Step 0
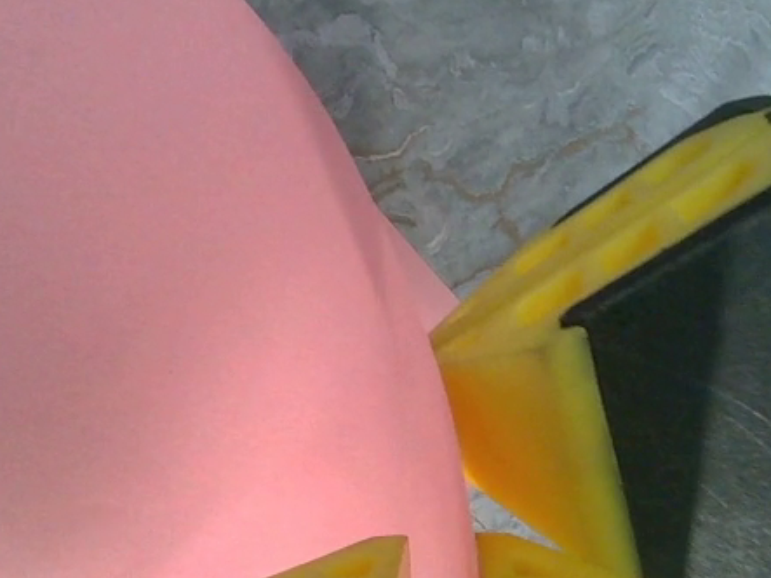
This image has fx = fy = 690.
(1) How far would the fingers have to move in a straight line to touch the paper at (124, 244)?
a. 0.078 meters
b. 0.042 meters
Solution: a. 0.078 meters
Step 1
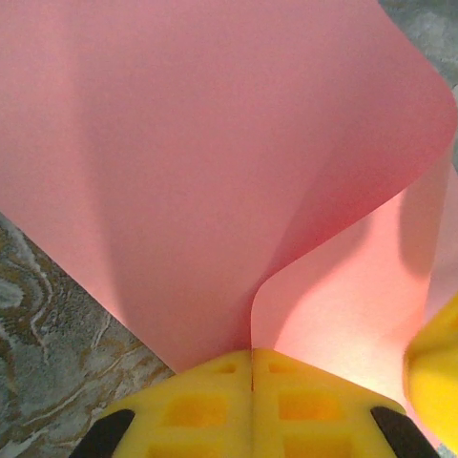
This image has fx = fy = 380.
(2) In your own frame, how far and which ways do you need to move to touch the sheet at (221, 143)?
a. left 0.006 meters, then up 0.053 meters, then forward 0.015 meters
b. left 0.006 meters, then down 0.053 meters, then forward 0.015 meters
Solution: a. left 0.006 meters, then up 0.053 meters, then forward 0.015 meters
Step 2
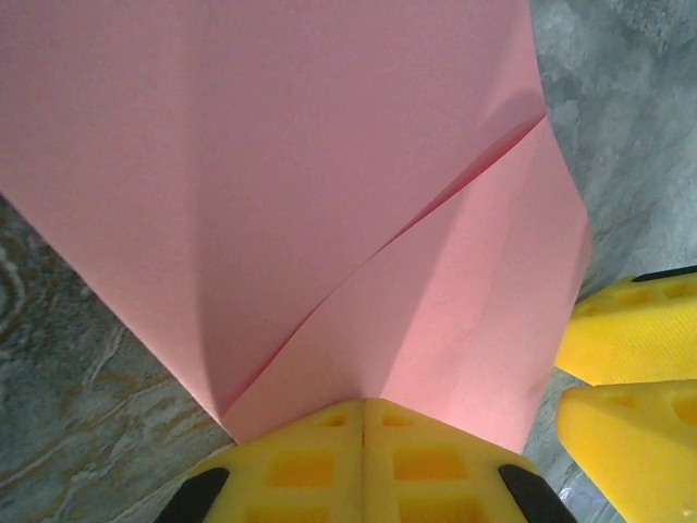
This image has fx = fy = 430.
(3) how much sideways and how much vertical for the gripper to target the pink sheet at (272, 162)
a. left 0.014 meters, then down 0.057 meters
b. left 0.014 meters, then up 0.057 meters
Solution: b. left 0.014 meters, then up 0.057 meters
